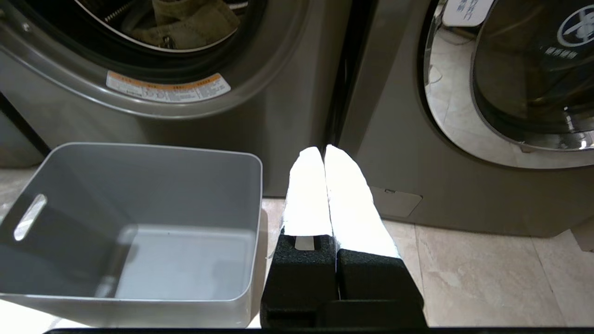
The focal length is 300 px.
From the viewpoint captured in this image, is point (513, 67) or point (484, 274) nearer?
point (513, 67)

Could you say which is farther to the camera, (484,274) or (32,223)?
(484,274)

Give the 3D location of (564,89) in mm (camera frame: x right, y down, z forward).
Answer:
(434, -126, 487)

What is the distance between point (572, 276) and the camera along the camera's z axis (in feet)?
2.736

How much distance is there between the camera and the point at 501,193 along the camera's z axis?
0.699 m

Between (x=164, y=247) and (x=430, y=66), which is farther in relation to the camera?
(x=164, y=247)

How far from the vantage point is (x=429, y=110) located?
53.3cm

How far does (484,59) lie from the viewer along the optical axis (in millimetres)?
453

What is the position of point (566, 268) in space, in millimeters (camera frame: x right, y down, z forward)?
(757, 289, 842)

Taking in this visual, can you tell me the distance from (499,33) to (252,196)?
1.714ft

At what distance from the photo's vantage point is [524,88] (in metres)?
0.492

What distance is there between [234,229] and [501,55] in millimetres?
667

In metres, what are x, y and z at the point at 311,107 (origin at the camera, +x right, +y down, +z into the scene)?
(0.025, -0.119, 0.602)

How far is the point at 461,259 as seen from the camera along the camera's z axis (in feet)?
2.658

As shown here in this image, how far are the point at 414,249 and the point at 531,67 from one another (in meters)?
0.518

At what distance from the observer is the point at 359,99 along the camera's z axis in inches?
22.22

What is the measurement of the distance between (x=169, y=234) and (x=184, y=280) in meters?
0.129

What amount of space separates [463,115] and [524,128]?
135 mm

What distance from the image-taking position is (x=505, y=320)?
72.4cm

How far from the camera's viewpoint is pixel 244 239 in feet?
2.561

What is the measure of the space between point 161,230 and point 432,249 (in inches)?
28.51
